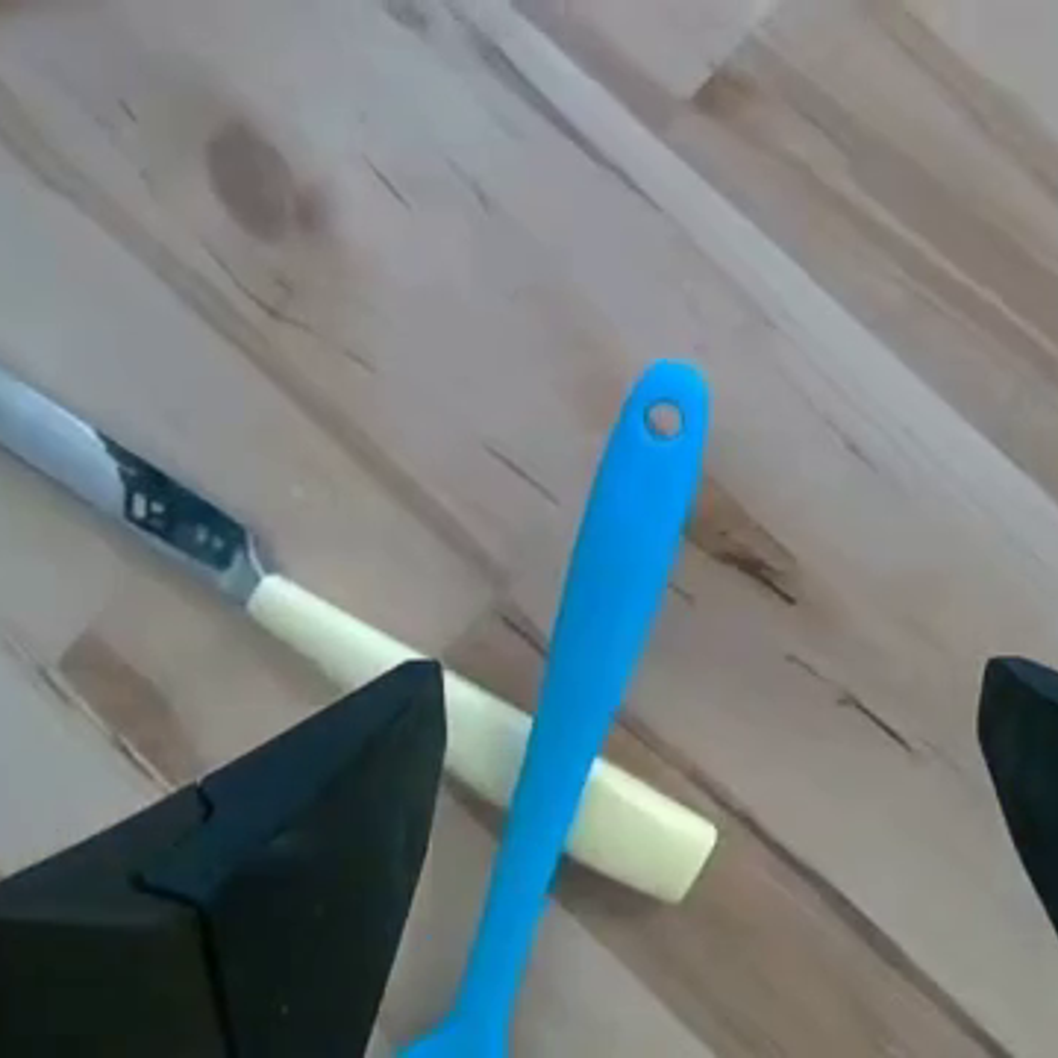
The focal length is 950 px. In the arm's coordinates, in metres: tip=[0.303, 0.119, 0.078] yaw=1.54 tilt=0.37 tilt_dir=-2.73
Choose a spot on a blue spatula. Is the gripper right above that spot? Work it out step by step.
Blue spatula: at (592, 633)
Going straight down, the gripper lands at: (757, 609)
Offset right in the picture ≈ -0.029 m
Offset up in the picture ≈ -0.002 m
Picture right, in the arm's axes = (cos(yaw), sin(yaw)) = (cos(1.54), sin(1.54)) = (0.031, 1.000)
Picture up, in the arm's axes = (-sin(yaw), cos(yaw)) = (-1.000, 0.031)
Move = offset right × picture right + offset up × picture up = -0.029 × (0.031, 1.000) + (-0.002) × (-1.000, 0.031) = (0.001, -0.029) m
Target = tip + move = (0.303, 0.119) + (0.001, -0.029) = (0.304, 0.090) m
Distance to move = √(0.001² + (-0.029)²) = 0.029 m
Lined up (within 0.02 m)? 0.029 ≥ 0.02, so no
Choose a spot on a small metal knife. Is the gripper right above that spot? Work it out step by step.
Small metal knife: at (195, 530)
Going straight down, the gripper lands at: (757, 609)
Offset right in the picture ≈ -0.123 m
Offset up in the picture ≈ 0.015 m
Picture right, in the arm's axes = (cos(yaw), sin(yaw)) = (cos(1.54), sin(1.54)) = (0.031, 1.000)
Picture up, in the arm's axes = (-sin(yaw), cos(yaw)) = (-1.000, 0.031)
Move = offset right × picture right + offset up × picture up = -0.123 × (0.031, 1.000) + 0.015 × (-1.000, 0.031) = (-0.019, -0.123) m
Target = tip + move = (0.303, 0.119) + (-0.019, -0.123) = (0.284, -0.004) m
Distance to move = √((-0.019)² + (-0.123)²) = 0.124 m
Lined up (within 0.02 m)? 0.124 ≥ 0.02, so no
